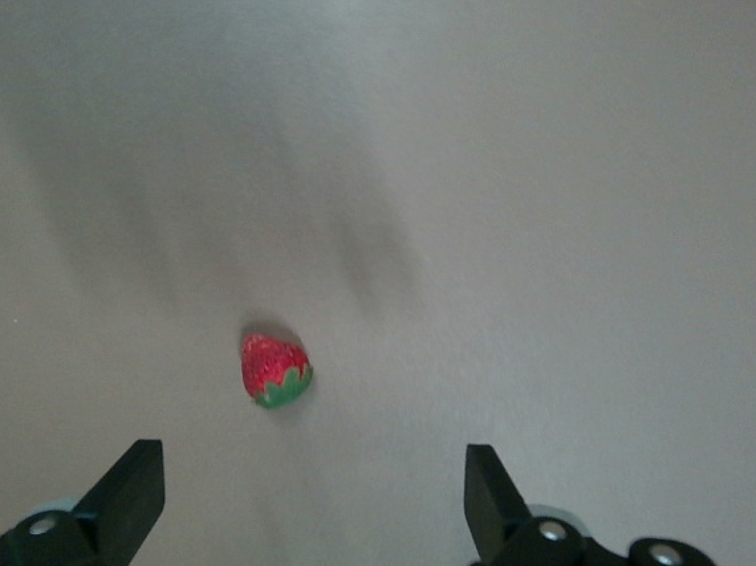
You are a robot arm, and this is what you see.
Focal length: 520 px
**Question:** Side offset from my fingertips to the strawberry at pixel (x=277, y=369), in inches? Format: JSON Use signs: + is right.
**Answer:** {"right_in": -0.8}

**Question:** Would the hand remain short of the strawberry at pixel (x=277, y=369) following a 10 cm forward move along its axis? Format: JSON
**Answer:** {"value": false}

